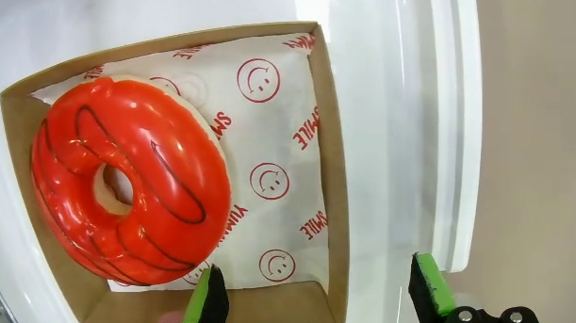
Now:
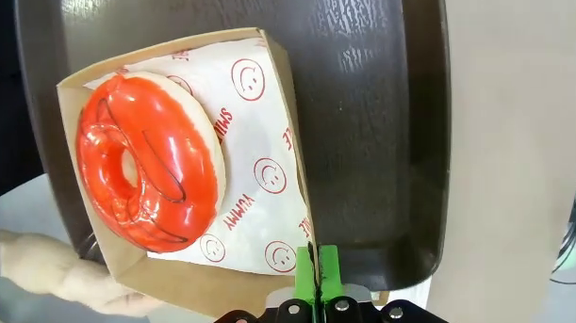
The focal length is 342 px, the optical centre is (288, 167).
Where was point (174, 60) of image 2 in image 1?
moved
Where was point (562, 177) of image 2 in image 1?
out of view
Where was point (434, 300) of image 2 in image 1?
out of view
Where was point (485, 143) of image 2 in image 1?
[545, 187]
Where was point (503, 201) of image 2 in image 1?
[558, 288]
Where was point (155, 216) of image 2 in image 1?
moved
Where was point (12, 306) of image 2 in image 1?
out of view
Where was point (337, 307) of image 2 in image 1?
on the gripper
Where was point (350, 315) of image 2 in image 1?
on the gripper
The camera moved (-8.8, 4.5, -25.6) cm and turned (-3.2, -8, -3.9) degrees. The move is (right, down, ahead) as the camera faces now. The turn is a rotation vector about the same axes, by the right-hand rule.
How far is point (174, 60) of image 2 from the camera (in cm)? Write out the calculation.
Match in image 1: it moved, so can't triangulate
Depth by eye ≈ 14.2 cm
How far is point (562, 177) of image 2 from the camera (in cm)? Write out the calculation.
Match in image 1: out of view, so can't triangulate
Depth by eye ≈ 38.6 cm
